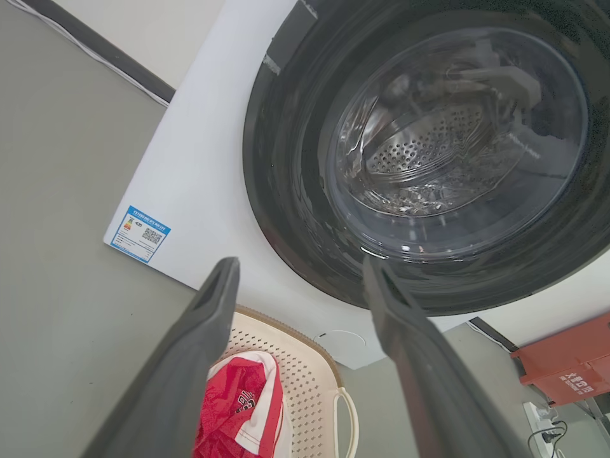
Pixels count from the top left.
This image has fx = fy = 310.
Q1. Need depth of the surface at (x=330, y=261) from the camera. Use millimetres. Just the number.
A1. 470

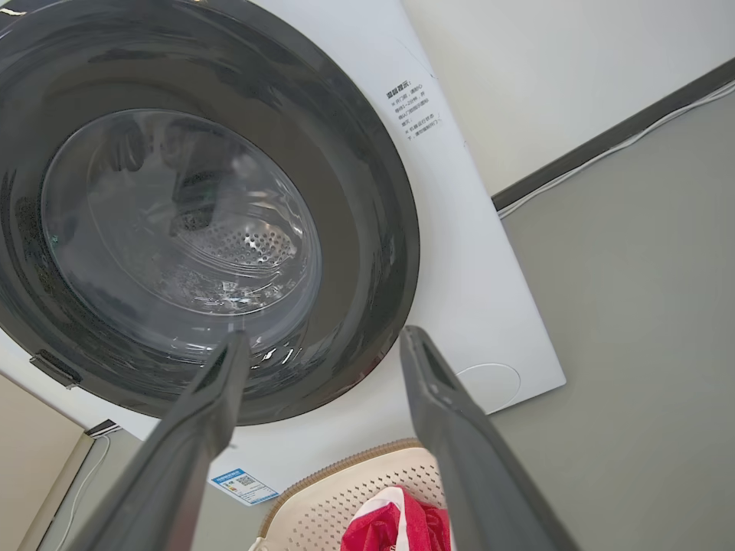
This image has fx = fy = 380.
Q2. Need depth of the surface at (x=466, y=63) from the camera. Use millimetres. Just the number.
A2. 811

